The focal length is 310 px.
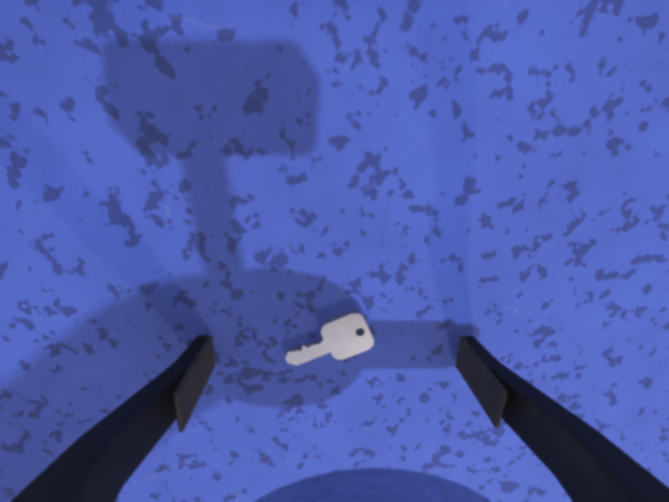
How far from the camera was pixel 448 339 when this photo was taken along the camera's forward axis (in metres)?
0.139

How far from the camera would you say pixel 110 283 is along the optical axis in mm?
123

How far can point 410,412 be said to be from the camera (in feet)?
0.495

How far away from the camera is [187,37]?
0.099 meters

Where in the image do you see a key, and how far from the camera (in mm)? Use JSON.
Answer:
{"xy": [336, 339], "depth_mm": 132}

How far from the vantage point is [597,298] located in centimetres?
13.6

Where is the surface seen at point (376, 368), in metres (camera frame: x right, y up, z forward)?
(0.019, -0.054, 0.142)

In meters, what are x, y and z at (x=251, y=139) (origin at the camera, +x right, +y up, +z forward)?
(-0.029, 0.039, 0.109)

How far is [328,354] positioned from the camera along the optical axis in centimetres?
13.9

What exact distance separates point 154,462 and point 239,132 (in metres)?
0.163

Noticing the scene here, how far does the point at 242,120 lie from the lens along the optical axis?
0.351 ft

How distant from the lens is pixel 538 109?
110mm

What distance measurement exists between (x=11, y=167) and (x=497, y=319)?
19.6 centimetres
